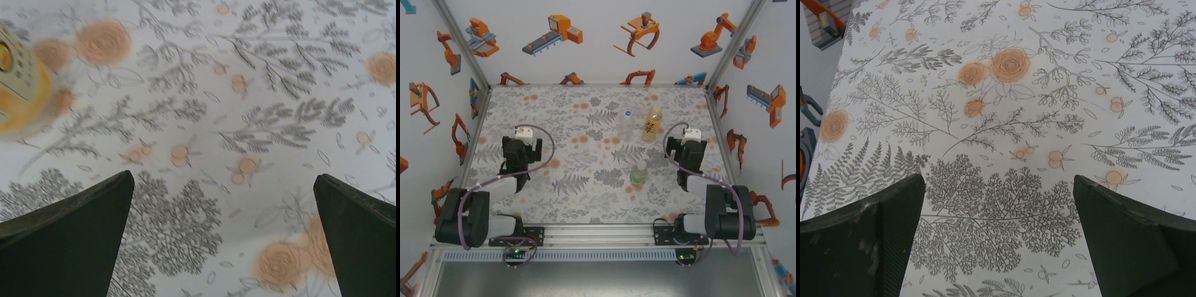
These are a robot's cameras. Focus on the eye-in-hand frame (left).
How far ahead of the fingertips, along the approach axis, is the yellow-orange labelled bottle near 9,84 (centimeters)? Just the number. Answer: 4.0
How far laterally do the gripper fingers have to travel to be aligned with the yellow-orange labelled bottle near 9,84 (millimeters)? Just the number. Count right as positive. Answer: -114
